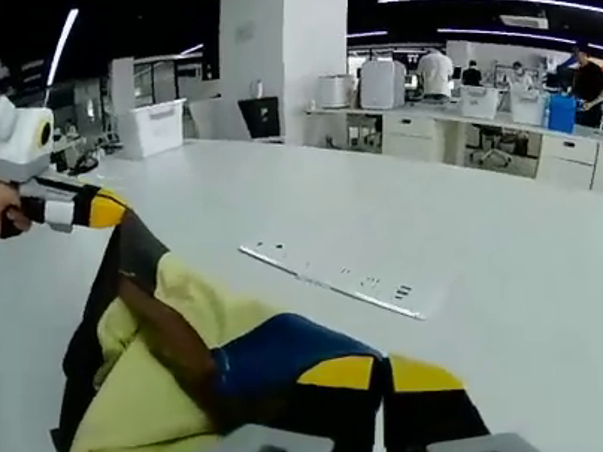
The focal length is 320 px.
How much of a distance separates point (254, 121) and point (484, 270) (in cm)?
246.6

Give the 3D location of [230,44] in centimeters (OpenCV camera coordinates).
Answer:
(-81.4, -178.5, 274.5)

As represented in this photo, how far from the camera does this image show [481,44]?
15.623 ft

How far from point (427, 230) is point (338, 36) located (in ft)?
9.96

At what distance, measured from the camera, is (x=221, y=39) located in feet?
9.19

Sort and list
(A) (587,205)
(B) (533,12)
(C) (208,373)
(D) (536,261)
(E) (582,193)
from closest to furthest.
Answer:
(C) (208,373), (D) (536,261), (A) (587,205), (E) (582,193), (B) (533,12)

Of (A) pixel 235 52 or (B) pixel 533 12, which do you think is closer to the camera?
(A) pixel 235 52

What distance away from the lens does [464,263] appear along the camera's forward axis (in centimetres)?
37.6

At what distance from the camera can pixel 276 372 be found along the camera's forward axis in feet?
0.50

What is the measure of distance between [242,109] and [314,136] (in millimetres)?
793

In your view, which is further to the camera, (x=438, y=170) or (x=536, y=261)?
(x=438, y=170)

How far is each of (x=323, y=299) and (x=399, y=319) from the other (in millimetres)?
91

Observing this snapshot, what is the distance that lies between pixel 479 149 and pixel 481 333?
4.28m

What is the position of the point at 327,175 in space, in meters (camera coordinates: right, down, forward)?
(0.064, -0.127, 0.781)

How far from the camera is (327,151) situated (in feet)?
3.40

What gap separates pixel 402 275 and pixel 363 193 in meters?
0.31

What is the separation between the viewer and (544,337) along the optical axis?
233 mm

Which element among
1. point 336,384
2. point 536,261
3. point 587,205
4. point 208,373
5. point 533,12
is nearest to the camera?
point 336,384

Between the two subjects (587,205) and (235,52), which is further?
(235,52)

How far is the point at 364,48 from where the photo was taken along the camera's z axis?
18.294 feet

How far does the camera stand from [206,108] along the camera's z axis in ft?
6.09

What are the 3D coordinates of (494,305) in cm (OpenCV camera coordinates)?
(21.0, 9.3, 29.5)

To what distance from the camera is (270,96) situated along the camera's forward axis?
8.722ft
